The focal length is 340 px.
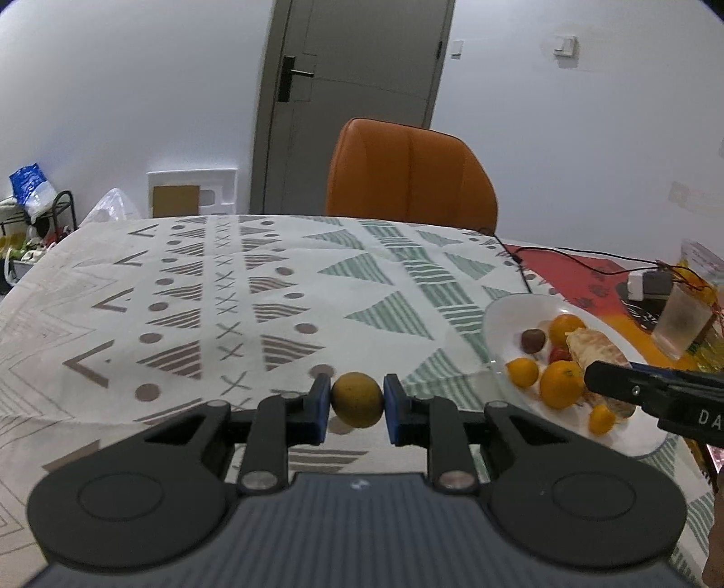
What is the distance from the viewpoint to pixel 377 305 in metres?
0.318

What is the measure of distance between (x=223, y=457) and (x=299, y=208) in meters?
1.702

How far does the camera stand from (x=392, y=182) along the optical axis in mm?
754

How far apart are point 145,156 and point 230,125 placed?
44.5cm

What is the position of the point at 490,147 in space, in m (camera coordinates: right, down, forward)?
(0.540, -0.637, 1.211)

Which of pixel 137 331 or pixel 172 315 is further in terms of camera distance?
pixel 172 315

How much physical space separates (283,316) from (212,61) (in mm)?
1526

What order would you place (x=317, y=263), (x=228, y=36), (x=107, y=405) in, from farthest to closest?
(x=228, y=36), (x=317, y=263), (x=107, y=405)

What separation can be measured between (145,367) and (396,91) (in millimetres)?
1717

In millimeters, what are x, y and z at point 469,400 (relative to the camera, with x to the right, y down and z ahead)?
(83, 73, 235)

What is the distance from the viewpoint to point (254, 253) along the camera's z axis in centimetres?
36.3

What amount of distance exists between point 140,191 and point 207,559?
5.862ft

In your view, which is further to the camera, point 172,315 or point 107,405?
point 172,315

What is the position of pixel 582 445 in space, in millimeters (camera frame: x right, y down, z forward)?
(53, 34, 62)

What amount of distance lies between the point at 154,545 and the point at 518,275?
0.492 m

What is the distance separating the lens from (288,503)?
0.171 ft

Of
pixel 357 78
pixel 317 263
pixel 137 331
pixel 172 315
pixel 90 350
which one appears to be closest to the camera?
pixel 90 350

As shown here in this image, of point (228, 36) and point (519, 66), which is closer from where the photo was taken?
point (519, 66)

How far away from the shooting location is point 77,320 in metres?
0.218

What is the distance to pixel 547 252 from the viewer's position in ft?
1.988

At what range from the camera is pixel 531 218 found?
3.452 feet

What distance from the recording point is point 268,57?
1201 millimetres

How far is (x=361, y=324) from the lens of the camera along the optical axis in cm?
29.0
